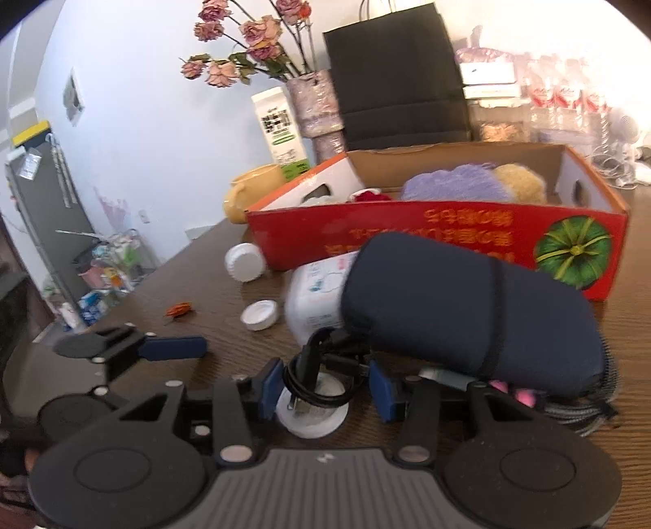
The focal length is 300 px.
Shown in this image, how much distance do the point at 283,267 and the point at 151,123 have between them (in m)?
1.20

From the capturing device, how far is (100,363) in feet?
0.49

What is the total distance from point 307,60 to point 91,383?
2.201ft

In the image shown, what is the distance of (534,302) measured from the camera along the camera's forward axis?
4.60 inches

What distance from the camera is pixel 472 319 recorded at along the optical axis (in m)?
0.11

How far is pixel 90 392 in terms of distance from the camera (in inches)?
4.75

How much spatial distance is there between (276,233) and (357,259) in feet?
0.50

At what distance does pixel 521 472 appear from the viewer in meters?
0.04

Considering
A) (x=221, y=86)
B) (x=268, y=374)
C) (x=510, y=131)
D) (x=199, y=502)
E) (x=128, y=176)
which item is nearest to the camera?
(x=199, y=502)

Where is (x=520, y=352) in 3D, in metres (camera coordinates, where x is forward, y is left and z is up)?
(0.105, -0.080, -0.024)

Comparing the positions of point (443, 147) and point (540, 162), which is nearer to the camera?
point (540, 162)

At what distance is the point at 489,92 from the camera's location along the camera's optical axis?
0.37m

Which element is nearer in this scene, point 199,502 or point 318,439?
point 199,502

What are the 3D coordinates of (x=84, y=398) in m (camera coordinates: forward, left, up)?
(0.114, 0.128, -0.055)

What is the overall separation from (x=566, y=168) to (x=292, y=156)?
0.54 meters

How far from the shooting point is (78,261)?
73.62 inches

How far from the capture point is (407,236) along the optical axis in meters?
0.16

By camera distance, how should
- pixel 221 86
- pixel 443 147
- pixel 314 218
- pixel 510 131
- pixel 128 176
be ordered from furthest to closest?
pixel 128 176 > pixel 221 86 > pixel 510 131 > pixel 443 147 > pixel 314 218

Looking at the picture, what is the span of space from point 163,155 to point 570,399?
142.0 cm

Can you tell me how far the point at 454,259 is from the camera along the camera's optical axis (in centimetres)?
13.6

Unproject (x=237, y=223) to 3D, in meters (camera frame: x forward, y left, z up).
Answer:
(0.477, 0.149, 0.117)

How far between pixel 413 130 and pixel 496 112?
0.17 m

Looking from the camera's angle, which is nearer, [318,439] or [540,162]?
[318,439]
